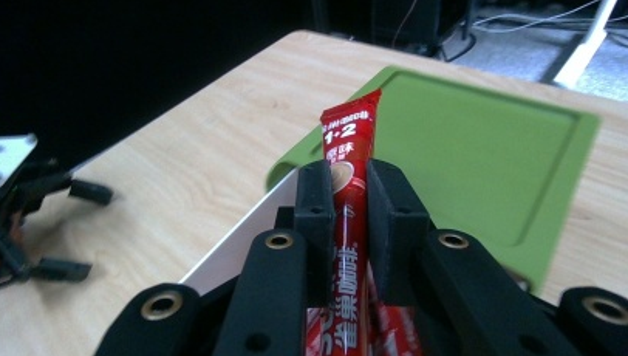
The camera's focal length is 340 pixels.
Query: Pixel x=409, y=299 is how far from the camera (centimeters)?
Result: About 8.2 centimeters.
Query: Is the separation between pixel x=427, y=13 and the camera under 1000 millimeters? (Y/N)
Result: N
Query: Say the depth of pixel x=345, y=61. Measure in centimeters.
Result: About 52.9 centimeters.
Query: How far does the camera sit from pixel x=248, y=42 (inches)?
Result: Close to 43.7 inches.
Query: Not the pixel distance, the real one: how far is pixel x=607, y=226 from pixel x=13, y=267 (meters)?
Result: I'd say 0.493 meters.
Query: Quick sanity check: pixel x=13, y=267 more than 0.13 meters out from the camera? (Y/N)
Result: Y
